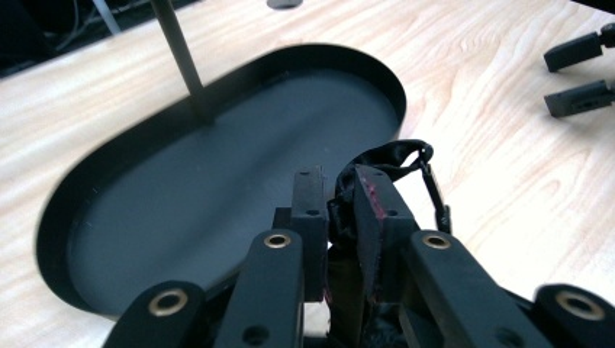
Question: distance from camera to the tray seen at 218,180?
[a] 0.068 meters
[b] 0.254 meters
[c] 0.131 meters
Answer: b

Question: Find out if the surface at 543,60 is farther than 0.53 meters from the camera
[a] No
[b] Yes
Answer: a

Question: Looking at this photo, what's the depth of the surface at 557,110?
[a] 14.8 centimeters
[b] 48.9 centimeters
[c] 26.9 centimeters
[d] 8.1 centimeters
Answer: c

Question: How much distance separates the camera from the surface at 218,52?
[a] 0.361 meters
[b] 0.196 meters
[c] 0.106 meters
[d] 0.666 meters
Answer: a

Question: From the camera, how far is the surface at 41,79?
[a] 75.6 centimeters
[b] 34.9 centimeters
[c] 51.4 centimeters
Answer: b

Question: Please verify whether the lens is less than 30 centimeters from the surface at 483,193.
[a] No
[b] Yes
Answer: b

